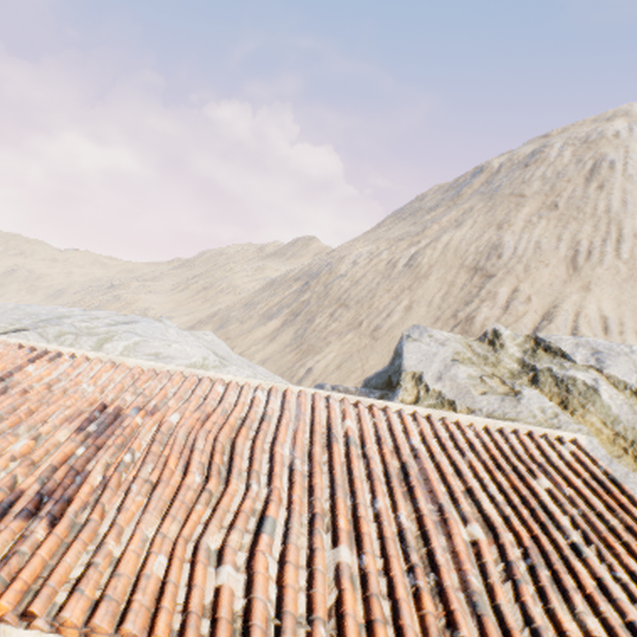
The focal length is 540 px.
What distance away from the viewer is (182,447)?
17.2 ft

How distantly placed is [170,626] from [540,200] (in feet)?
196

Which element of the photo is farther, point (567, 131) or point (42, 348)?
point (567, 131)

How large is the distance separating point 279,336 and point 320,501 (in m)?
47.0

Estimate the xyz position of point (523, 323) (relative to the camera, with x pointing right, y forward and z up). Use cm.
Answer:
(1353, 3762, -26)

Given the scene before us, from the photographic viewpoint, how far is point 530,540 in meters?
4.92

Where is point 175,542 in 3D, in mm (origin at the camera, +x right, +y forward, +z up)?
(-1049, 3885, -1612)

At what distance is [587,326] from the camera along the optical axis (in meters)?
35.7

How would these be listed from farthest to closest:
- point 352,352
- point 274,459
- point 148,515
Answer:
point 352,352 → point 274,459 → point 148,515

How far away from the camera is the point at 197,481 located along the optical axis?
4.69m

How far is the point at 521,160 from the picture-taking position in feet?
239

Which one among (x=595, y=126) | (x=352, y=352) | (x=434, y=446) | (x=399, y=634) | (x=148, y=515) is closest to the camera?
(x=399, y=634)

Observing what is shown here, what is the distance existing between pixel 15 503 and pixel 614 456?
40.6 feet

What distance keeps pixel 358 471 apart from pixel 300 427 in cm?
96

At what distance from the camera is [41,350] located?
22.6 feet

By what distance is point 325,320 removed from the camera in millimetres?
50047

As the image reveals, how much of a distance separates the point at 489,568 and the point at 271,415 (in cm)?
280

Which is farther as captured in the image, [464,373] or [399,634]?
[464,373]

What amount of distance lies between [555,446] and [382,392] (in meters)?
9.91

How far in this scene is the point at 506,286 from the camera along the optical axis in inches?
1724

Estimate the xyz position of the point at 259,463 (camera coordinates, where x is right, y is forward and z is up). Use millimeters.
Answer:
(-588, 5197, -1380)

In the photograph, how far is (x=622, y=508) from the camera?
580 cm

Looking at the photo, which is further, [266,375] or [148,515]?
[266,375]
